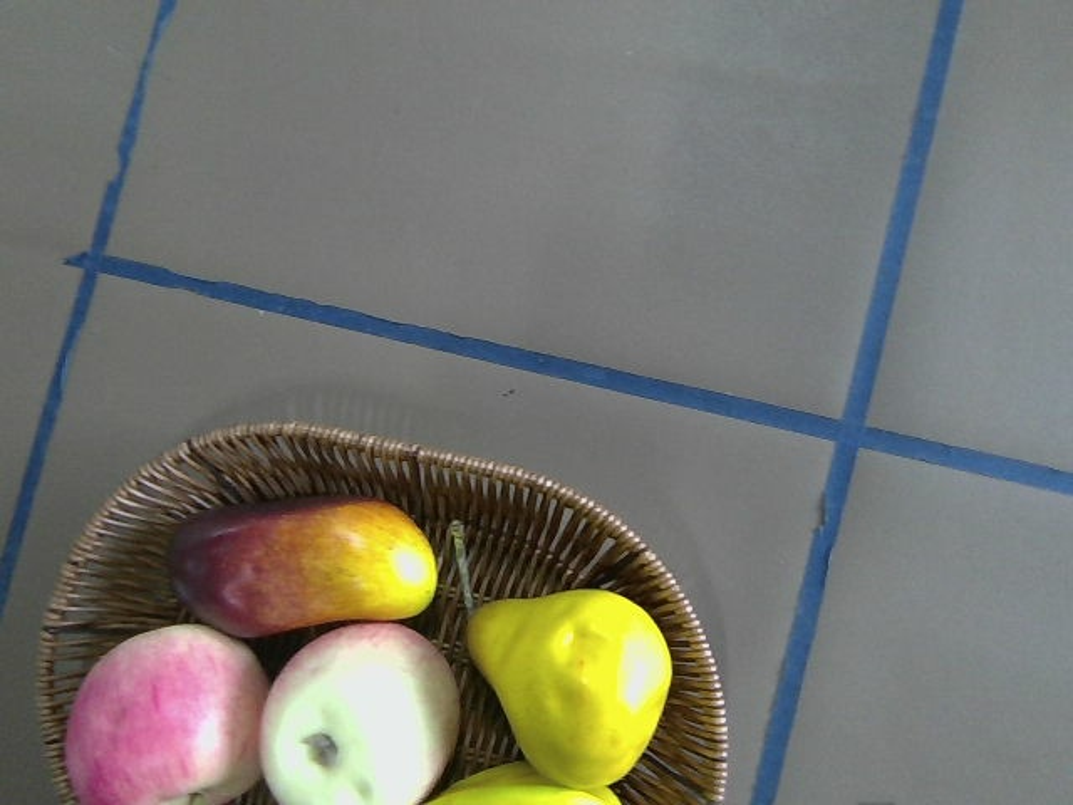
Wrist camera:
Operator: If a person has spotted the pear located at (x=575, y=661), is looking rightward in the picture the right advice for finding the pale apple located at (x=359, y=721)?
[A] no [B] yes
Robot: A
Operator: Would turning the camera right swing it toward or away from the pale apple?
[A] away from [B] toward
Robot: A
